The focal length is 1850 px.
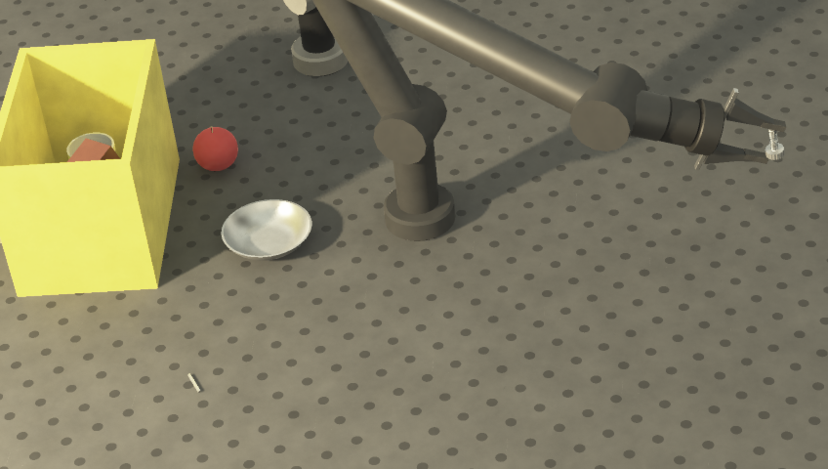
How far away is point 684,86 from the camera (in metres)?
2.872

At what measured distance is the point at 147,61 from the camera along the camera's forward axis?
8.700ft

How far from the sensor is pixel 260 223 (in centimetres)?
268.5

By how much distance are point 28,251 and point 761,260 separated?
3.313 ft

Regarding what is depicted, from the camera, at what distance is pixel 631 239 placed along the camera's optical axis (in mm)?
2598

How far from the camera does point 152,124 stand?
263.9 cm

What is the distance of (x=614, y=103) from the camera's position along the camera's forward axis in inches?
89.13

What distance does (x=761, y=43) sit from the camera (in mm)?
2945

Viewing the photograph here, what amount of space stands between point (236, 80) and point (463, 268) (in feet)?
2.017

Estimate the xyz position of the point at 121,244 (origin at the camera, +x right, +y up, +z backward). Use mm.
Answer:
(-403, -14, -2552)

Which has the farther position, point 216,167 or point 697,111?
point 216,167

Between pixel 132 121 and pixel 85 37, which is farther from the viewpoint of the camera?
pixel 85 37

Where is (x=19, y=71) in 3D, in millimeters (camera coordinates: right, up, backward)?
(-567, 233, -2658)

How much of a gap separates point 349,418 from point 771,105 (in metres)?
0.883

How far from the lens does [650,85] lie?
9.454ft

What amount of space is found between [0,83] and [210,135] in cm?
47.1

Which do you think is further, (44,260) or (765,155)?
(44,260)
